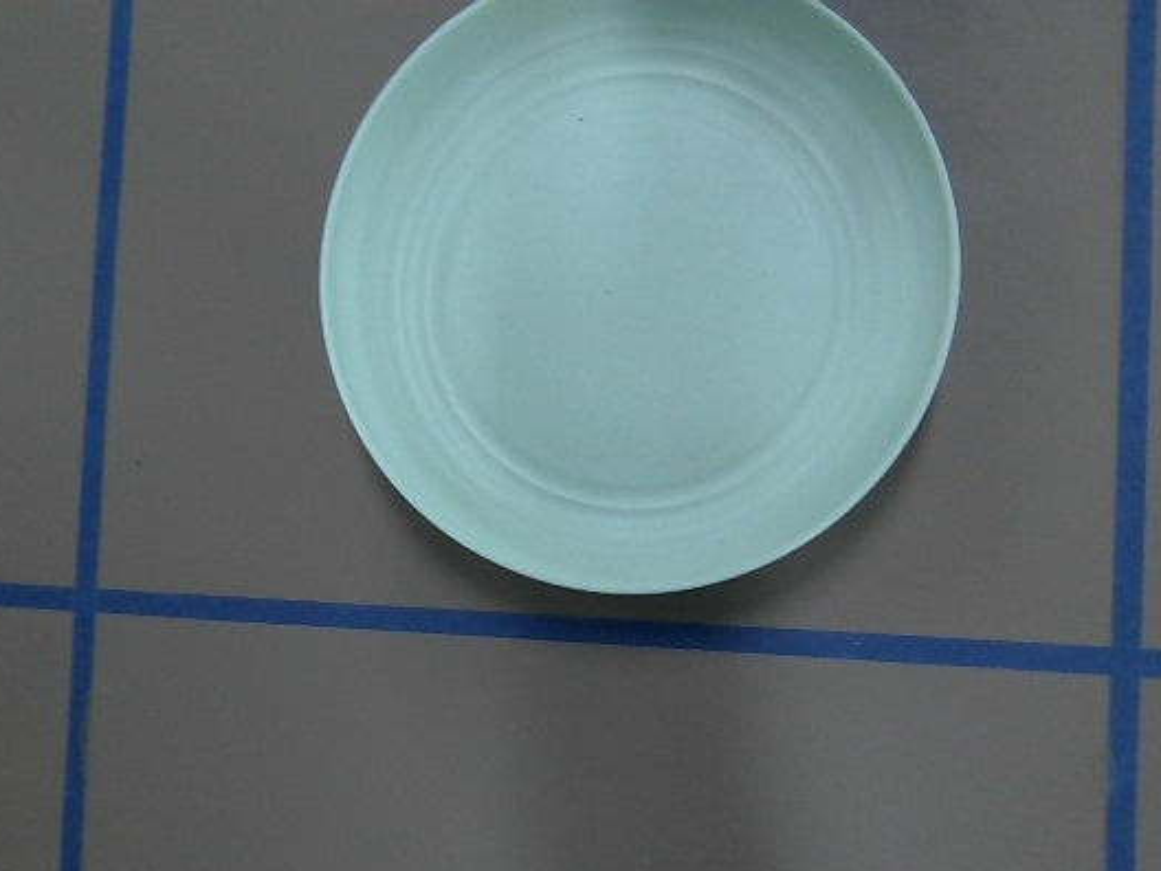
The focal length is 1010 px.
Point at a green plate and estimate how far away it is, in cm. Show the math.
Pixel: (640, 287)
Edges: (319, 298), (957, 298)
Size in the image = 957 - 319 = 638 px
Physical size ≈ 23.0 cm
Distance = focal length * physical size / size in the image = 1010 * 23.0 / 638 = 36.4 cm
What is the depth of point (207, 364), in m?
0.419
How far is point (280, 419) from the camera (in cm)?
41.3
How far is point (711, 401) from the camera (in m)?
0.382
